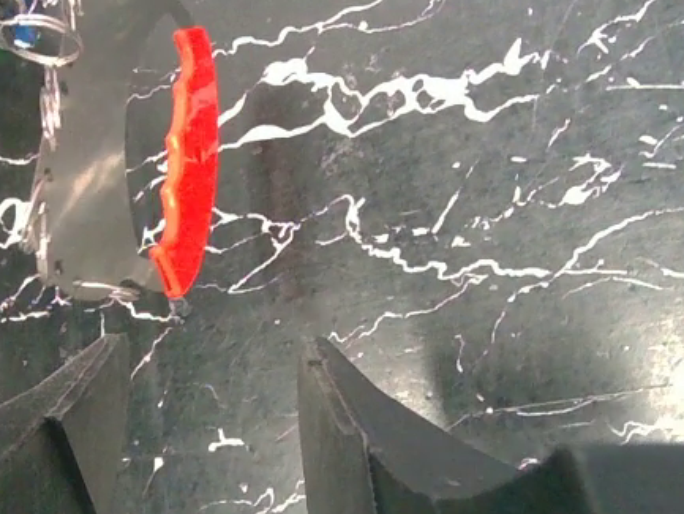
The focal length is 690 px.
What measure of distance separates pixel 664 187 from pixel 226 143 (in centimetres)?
17.2

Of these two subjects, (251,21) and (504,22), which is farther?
(251,21)

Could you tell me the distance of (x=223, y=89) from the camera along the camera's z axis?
311 millimetres

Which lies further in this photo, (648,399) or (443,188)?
(443,188)

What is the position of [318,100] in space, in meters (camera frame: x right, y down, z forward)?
(-0.011, -0.066, 0.293)

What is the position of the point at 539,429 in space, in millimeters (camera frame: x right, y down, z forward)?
(65, 58, 240)

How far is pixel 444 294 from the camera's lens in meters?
0.259

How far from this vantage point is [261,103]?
0.993 ft

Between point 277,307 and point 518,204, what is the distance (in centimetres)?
10.1

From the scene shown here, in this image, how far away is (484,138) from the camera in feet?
0.870

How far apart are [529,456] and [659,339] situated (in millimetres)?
56

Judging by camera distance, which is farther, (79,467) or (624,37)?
(624,37)

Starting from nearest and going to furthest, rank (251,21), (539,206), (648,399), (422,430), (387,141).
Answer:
(422,430) < (648,399) < (539,206) < (387,141) < (251,21)

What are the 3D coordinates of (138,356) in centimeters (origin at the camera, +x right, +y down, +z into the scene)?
(-9.3, 4.5, 30.1)

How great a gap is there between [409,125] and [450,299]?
0.071 meters

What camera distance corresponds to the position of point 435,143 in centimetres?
27.2

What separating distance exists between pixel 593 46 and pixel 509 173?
0.052 metres

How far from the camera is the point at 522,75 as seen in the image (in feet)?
0.868

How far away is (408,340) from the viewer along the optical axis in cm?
26.1

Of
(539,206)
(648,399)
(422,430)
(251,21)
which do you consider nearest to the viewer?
(422,430)

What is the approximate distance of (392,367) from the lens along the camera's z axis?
0.261 metres

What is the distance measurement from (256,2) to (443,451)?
27.3cm

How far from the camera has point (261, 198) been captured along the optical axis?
0.294 m
